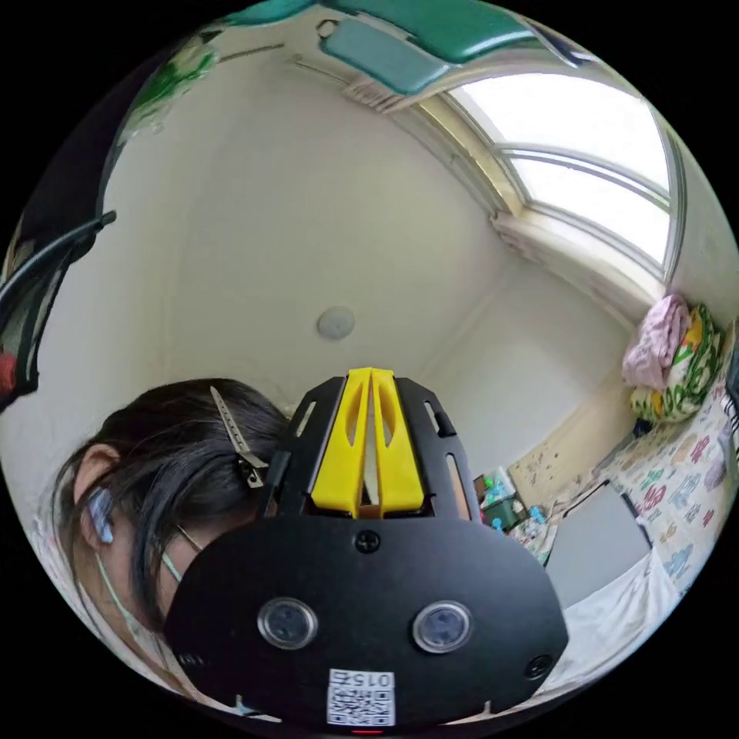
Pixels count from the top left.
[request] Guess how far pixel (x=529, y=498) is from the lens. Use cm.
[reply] ~343.8 cm
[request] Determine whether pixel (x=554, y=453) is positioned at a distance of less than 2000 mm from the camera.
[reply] no
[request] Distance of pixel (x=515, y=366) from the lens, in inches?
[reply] ~180.1 in
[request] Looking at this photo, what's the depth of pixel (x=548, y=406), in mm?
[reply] ~3750 mm
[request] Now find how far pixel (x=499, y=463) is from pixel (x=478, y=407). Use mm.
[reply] ~1517 mm
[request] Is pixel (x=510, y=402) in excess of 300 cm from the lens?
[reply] yes
